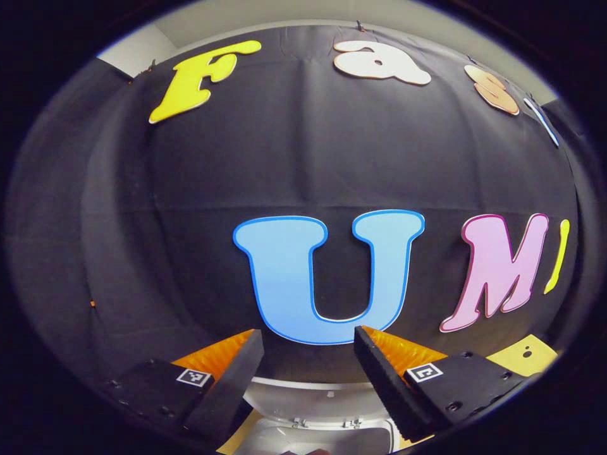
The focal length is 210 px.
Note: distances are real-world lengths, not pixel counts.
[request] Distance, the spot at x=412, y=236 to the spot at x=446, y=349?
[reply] 40.3 centimetres
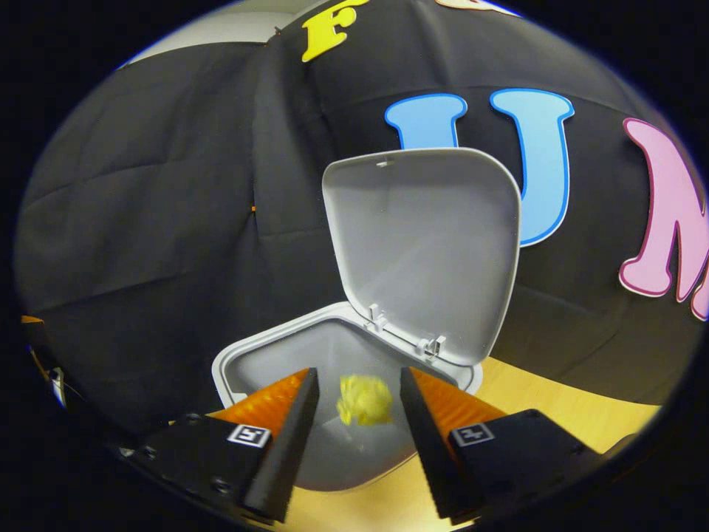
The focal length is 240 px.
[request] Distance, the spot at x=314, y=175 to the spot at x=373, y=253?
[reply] 47.3 centimetres
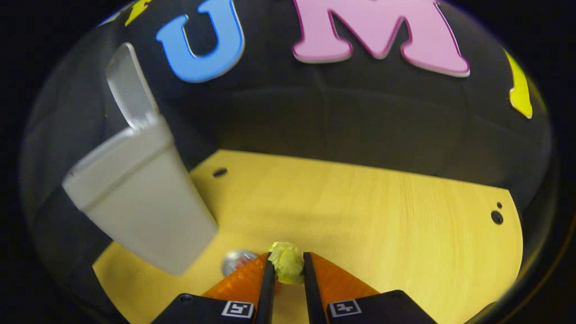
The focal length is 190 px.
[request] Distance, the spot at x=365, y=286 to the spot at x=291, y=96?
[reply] 43.4 centimetres
